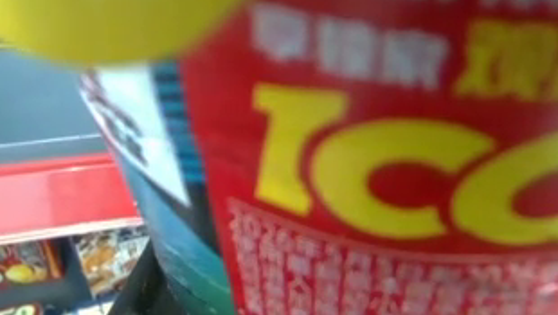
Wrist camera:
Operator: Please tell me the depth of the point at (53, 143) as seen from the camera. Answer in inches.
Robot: 10.8 inches
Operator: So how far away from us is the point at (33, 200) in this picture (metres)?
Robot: 0.273 metres
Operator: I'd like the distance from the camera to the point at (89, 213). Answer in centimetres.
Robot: 28.6 centimetres
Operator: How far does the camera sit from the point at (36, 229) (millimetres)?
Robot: 282 millimetres
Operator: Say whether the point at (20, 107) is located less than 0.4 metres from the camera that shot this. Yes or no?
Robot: yes
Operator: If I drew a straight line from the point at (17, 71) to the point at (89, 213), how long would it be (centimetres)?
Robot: 8.6 centimetres
